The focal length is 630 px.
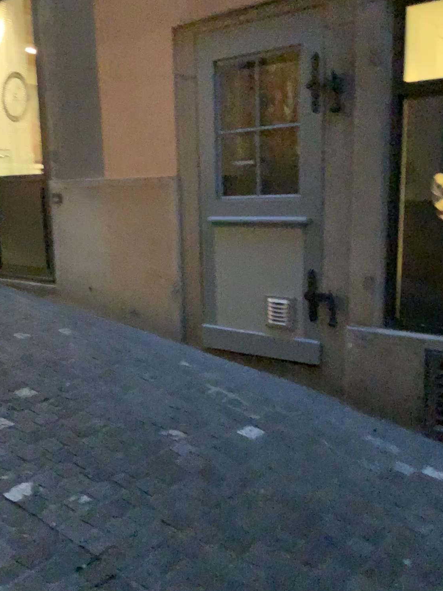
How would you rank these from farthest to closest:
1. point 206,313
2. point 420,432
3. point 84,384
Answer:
point 206,313 → point 84,384 → point 420,432

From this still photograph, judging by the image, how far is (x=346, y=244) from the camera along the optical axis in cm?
341

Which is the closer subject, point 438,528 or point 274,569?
point 274,569

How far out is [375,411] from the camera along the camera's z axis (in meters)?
3.36

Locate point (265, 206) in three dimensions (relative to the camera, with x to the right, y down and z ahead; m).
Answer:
(0.26, -0.52, 3.70)

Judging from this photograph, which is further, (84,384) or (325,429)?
(84,384)

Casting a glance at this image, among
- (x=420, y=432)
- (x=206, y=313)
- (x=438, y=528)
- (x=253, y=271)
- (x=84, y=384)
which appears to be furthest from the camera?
(x=206, y=313)

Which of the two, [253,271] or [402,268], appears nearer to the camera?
[402,268]

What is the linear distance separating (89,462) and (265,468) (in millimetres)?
770

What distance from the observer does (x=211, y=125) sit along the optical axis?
153 inches

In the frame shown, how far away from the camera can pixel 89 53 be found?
450 cm

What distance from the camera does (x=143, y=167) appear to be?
429 cm

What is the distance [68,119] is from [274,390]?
2.60 m

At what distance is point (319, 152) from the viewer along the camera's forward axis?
11.3 feet

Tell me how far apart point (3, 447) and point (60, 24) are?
10.7 feet

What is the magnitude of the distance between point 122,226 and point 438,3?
2.39m

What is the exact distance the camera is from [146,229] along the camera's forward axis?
170 inches

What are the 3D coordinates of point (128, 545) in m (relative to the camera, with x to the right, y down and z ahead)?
(-0.32, 0.87, 2.19)

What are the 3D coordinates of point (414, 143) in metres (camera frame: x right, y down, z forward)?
(0.97, -0.76, 3.18)

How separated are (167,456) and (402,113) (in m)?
2.01

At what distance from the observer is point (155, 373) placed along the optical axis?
3.75 m

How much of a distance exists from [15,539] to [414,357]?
6.74ft

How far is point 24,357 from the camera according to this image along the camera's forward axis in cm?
383
